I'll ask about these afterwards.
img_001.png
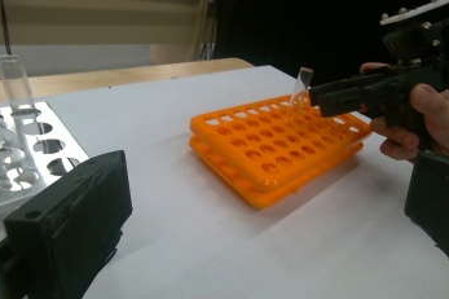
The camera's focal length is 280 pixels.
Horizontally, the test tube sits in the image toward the left.
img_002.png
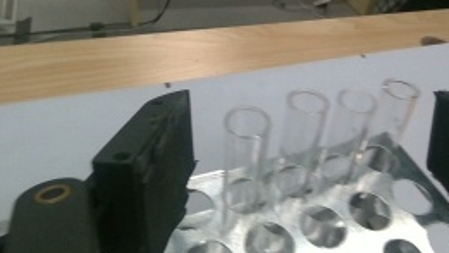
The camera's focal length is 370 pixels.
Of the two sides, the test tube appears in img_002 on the right.
